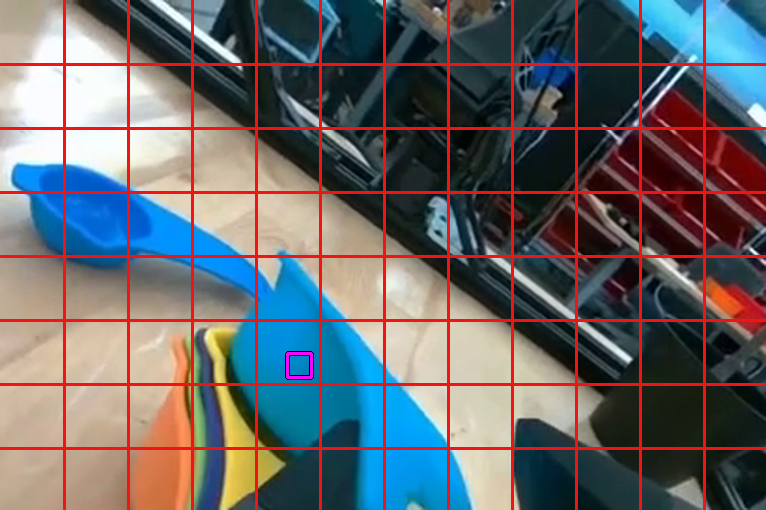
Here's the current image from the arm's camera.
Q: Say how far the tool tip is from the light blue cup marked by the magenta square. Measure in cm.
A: 4.6cm.
